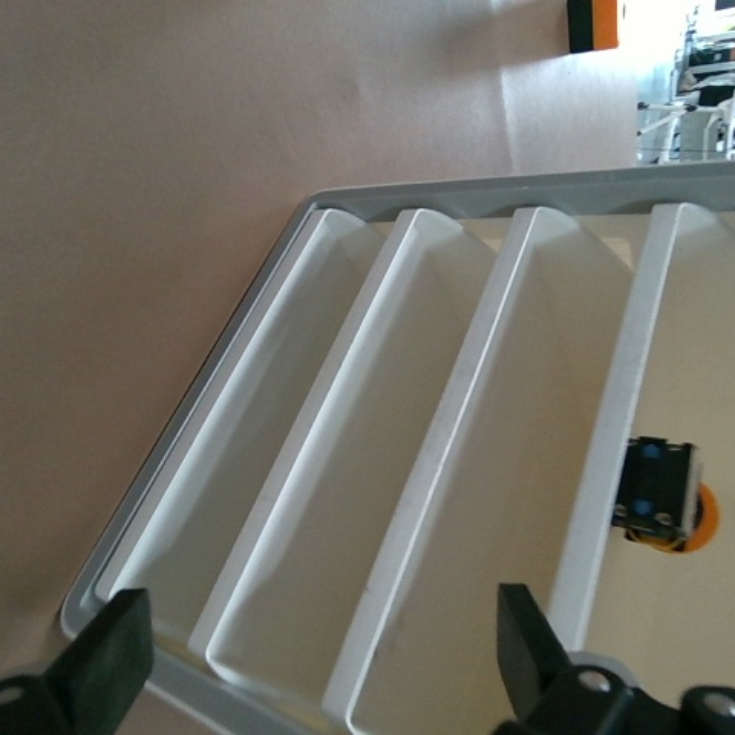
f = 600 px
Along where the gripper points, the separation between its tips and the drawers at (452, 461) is 0.085 metres.
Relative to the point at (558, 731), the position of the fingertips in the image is higher.
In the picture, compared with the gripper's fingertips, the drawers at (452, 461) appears higher.
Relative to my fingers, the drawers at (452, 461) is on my right.
